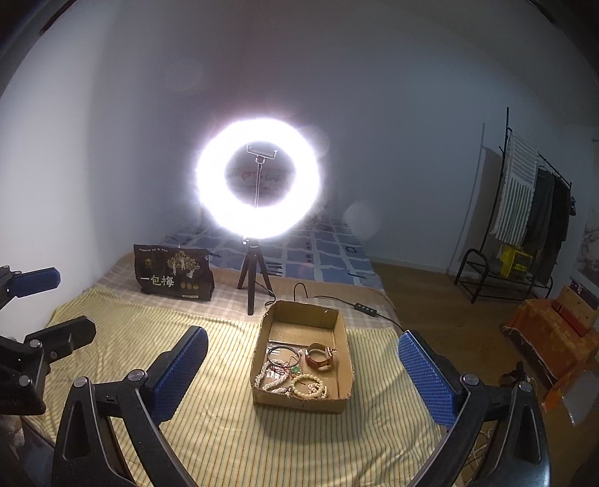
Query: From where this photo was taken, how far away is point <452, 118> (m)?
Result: The camera is 1.396 m from point <452, 118>.
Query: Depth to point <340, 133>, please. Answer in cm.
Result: I'd estimate 155.3 cm.
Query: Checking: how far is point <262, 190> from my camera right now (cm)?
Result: Looks like 51.9 cm.
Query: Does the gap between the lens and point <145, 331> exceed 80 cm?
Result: Nope
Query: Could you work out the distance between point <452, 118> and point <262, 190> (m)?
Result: Somewhere around 1.976 m.
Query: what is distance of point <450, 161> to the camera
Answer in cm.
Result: About 156.2 cm from the camera.
